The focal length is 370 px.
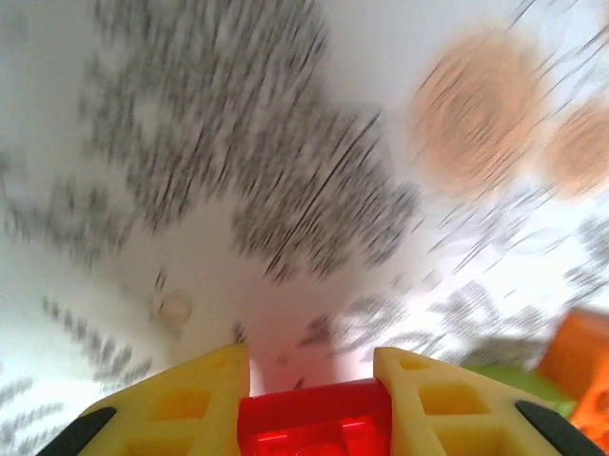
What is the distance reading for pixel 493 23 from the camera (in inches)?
3.53

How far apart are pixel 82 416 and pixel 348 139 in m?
0.077

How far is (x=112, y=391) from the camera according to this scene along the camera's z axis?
0.306 ft

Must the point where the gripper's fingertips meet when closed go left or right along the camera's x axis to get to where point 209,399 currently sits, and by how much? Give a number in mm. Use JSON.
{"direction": "left", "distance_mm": 20}

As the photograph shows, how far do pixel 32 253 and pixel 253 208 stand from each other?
0.156 feet

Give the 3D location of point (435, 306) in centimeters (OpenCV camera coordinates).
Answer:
(3.9, 2.4, 11.4)

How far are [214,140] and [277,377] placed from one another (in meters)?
0.068

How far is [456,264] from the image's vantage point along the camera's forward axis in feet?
0.365

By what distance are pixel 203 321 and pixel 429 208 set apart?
0.067 m

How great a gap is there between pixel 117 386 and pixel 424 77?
108 mm

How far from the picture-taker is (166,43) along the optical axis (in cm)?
7.2

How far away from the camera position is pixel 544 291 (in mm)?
127

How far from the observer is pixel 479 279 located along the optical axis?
0.381 feet

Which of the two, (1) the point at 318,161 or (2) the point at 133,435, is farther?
(1) the point at 318,161

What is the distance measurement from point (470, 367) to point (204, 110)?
0.118 metres

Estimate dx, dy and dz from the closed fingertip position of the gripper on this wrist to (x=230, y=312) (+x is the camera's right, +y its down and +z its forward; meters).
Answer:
(-0.022, -0.013, 0.002)

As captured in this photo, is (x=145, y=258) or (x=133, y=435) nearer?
(x=133, y=435)

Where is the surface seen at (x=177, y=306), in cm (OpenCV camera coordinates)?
(-3.2, 1.9, 9.1)

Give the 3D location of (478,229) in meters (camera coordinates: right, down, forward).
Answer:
(0.050, 0.000, 0.109)

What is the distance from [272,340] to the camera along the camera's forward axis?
0.102m

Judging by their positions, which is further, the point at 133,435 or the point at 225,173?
the point at 225,173

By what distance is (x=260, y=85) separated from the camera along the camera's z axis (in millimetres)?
80

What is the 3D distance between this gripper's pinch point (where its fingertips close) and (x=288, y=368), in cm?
1.6

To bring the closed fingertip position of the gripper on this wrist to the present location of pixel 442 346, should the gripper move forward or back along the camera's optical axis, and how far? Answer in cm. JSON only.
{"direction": "forward", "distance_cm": 2.7}

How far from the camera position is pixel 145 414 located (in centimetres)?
6.3
